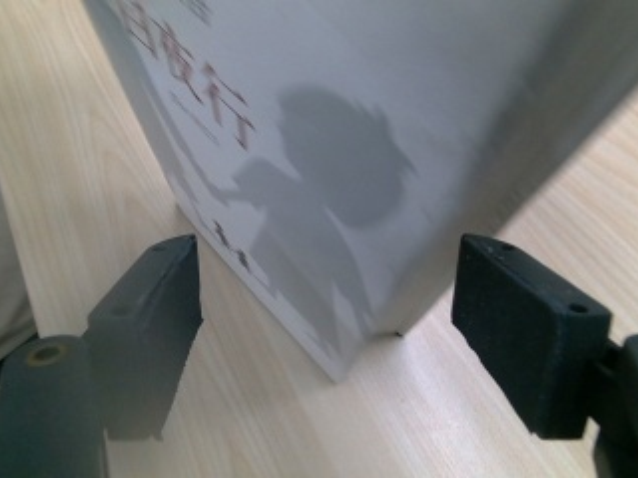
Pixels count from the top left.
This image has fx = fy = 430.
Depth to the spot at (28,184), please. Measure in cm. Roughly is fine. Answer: Approx. 27 cm.
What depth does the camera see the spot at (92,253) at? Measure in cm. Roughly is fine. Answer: Approx. 25 cm.
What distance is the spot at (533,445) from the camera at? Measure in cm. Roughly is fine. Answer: Approx. 22 cm.
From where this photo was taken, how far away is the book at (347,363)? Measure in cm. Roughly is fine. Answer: Approx. 20 cm.
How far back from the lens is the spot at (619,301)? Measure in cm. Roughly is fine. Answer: Approx. 25 cm.
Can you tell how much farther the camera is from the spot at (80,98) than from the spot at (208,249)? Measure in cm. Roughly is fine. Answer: Approx. 5 cm.
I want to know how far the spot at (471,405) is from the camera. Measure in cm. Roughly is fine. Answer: Approx. 22 cm.
